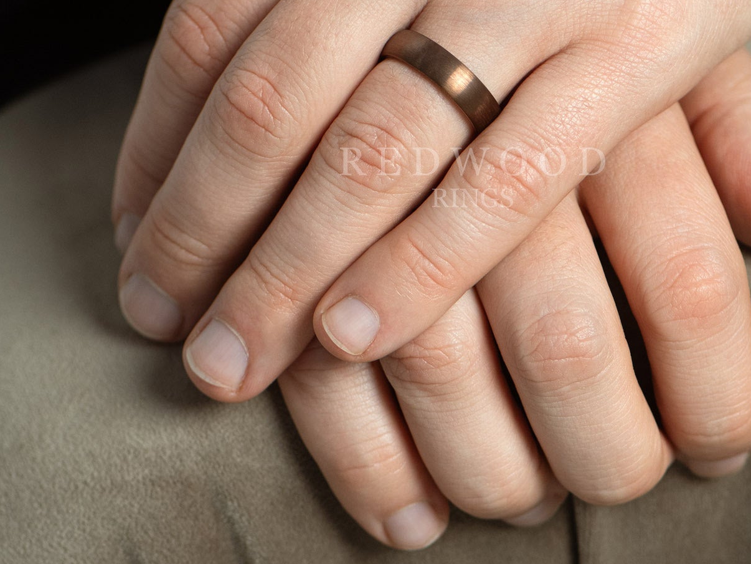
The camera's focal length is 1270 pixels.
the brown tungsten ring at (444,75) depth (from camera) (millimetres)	192
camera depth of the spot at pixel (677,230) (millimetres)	206
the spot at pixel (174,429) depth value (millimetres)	202
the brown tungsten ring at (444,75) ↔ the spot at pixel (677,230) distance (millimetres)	47
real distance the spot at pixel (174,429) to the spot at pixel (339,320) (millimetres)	36
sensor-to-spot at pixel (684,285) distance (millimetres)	200
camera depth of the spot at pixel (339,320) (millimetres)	190
